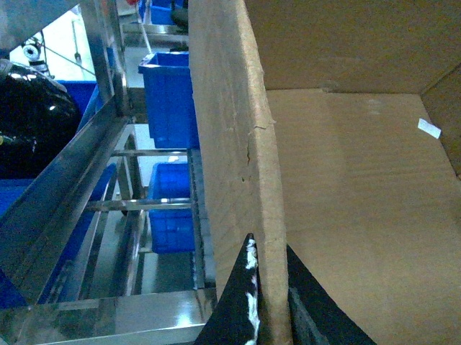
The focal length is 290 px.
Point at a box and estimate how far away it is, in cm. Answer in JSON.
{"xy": [166, 123], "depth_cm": 61.2}
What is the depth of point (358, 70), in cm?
32.1
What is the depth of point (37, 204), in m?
0.402
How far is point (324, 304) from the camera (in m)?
0.067
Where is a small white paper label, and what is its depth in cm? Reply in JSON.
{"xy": [425, 126], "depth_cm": 36.1}
